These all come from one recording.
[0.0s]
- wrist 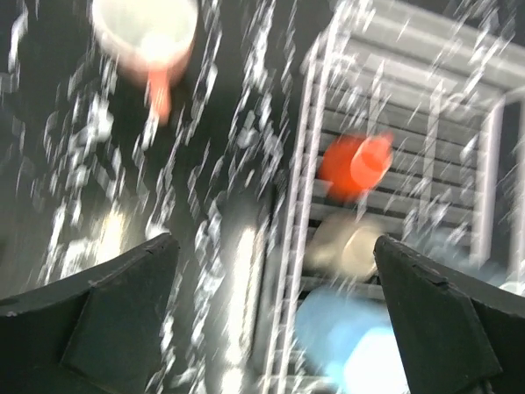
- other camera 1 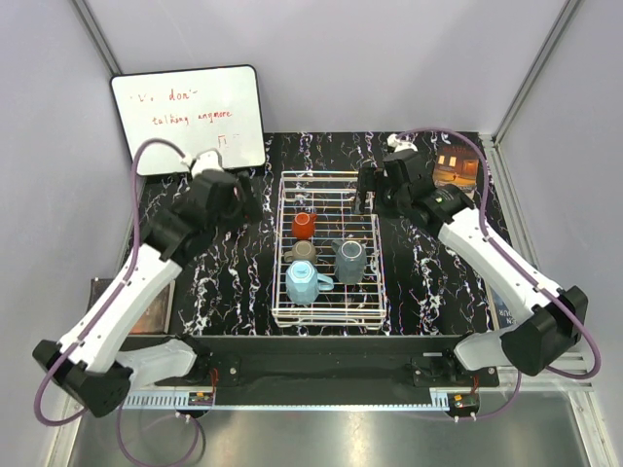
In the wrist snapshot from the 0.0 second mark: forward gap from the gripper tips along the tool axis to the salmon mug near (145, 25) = 24.5 centimetres
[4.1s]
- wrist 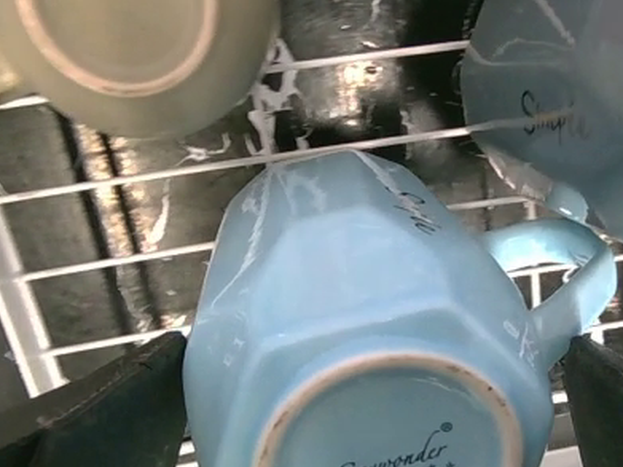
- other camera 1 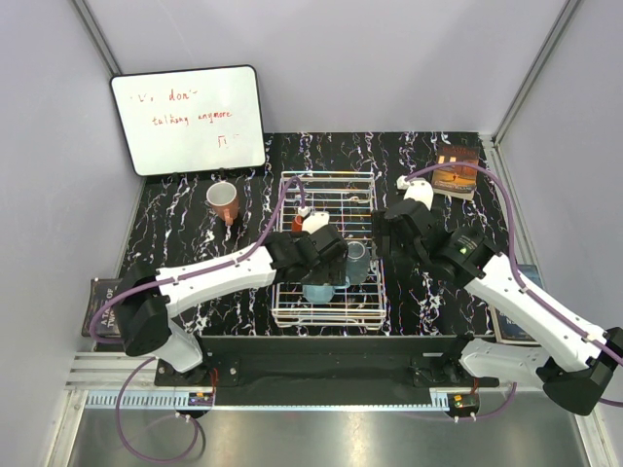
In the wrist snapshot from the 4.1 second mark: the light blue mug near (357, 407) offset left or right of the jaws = 0.3 centimetres to the left
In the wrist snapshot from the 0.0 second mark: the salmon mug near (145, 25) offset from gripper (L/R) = 12.7 centimetres to the left
